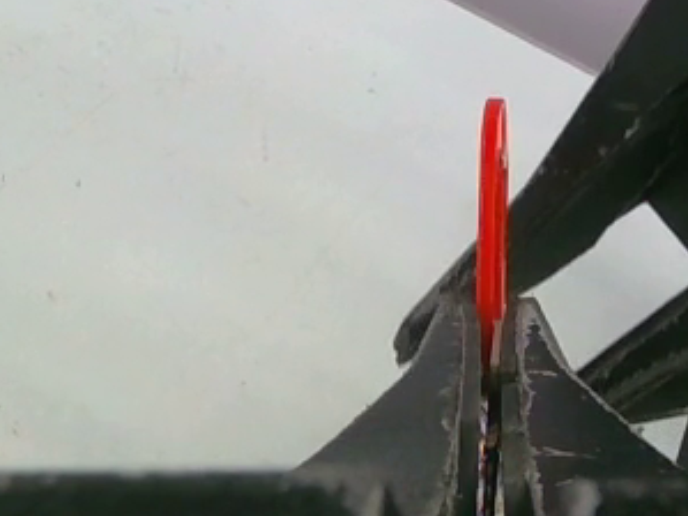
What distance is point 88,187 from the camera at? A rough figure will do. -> Roughly 54 cm from the viewpoint.
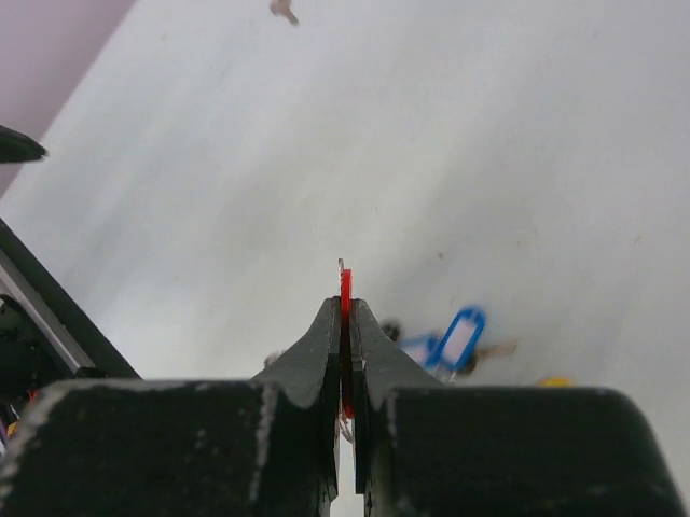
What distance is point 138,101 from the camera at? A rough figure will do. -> Roughly 53 cm from the viewpoint.
